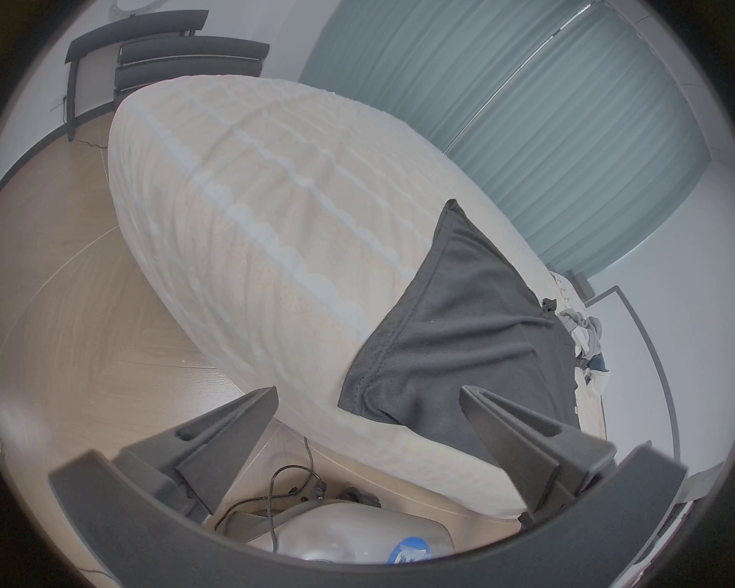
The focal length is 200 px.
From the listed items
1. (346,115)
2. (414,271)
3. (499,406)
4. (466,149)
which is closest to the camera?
(499,406)

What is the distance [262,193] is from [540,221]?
1893 mm

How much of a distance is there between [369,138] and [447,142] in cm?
132.9

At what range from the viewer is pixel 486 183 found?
1.266 meters

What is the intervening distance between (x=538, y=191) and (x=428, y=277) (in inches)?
67.29

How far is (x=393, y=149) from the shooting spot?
1.339 ft

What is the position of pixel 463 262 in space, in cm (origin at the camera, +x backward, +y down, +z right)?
(-25.5, -4.4, 13.2)

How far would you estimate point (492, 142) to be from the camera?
3.513 ft

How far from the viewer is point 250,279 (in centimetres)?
12.2

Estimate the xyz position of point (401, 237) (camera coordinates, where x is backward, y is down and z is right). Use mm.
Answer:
(-211, -62, 38)

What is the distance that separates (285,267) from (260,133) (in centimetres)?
19.5

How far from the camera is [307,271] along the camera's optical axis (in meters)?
0.134

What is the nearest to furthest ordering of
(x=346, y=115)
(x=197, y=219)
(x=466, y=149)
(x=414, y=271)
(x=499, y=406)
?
(x=499, y=406) → (x=197, y=219) → (x=414, y=271) → (x=346, y=115) → (x=466, y=149)

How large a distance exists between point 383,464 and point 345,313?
189 millimetres

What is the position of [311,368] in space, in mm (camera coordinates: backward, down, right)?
(-128, 51, -38)

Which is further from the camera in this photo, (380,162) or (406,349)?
(380,162)

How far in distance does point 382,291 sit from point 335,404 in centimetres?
9.4

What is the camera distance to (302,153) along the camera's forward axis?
19.8cm

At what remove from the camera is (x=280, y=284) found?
124 mm

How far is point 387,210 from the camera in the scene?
22.7 centimetres

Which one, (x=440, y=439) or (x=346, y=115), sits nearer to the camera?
(x=440, y=439)

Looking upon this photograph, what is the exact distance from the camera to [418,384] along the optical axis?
0.133 m

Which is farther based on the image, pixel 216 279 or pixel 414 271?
pixel 414 271
